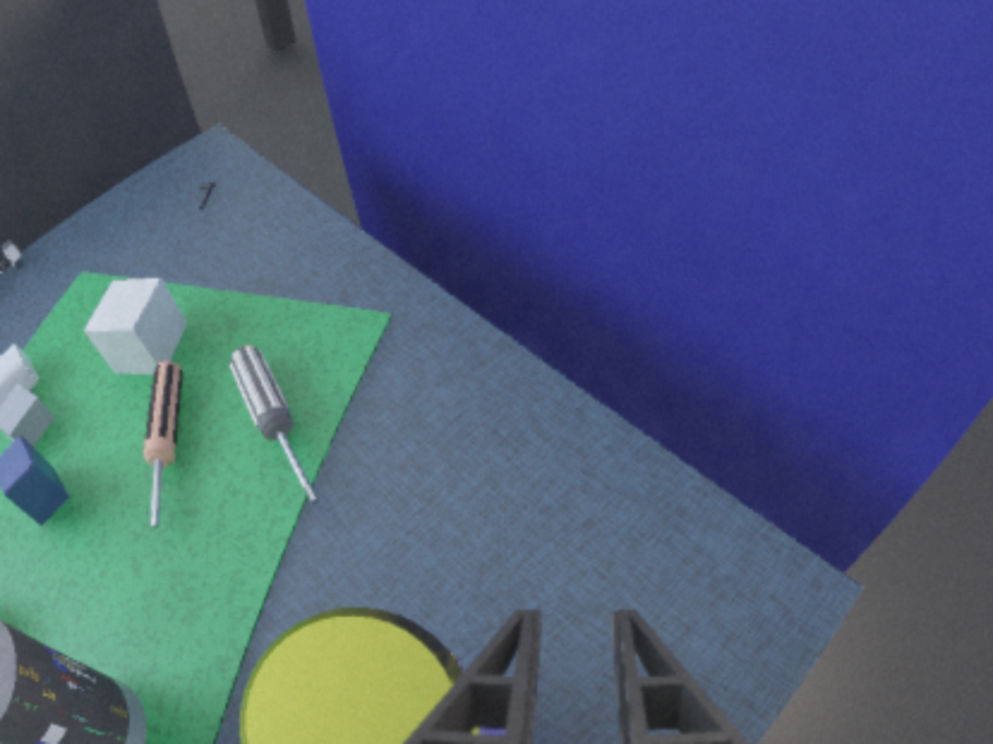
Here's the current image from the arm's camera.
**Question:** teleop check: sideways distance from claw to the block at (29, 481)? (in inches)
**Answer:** Left 12.2 in.

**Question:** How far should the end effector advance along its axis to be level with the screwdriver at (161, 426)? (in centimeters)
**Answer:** 19.8 cm.

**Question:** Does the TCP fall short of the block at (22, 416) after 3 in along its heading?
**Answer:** Yes.

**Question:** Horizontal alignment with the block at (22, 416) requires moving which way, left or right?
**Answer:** Left.

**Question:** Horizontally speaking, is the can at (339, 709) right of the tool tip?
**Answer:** No.

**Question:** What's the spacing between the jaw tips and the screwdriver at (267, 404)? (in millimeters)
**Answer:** 269 mm.

